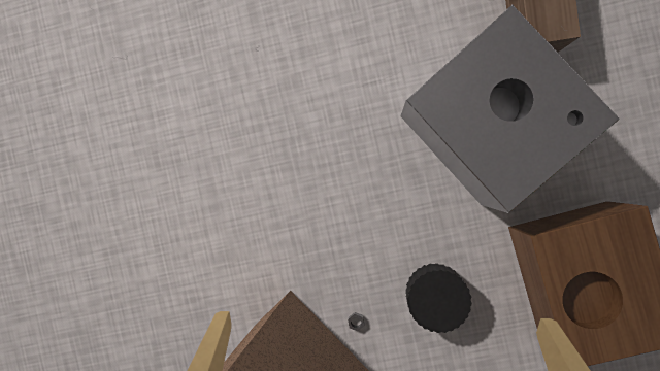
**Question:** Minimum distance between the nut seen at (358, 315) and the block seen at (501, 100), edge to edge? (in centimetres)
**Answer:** 10.2cm.

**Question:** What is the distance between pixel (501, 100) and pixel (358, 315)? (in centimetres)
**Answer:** 15.5cm.

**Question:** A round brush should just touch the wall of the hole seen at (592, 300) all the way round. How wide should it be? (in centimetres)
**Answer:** 3.0cm.

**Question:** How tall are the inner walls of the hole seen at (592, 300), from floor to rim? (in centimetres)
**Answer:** 1.1cm.

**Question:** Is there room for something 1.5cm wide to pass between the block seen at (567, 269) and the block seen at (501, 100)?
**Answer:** Yes.

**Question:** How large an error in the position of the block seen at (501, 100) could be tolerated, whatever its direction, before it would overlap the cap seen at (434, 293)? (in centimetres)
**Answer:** 4.3cm.

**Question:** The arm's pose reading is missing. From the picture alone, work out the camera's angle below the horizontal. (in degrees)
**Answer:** 84°.

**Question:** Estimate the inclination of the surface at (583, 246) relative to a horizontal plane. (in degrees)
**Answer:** 0°.

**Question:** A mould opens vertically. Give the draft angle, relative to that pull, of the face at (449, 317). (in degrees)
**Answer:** 90°.

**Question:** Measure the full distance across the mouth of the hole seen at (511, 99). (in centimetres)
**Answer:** 2.1cm.

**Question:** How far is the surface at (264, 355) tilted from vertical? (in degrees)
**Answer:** 0°.

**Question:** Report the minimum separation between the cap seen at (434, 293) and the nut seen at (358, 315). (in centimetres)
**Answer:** 3.0cm.

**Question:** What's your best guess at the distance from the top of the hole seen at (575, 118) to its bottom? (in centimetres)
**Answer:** 0.7cm.

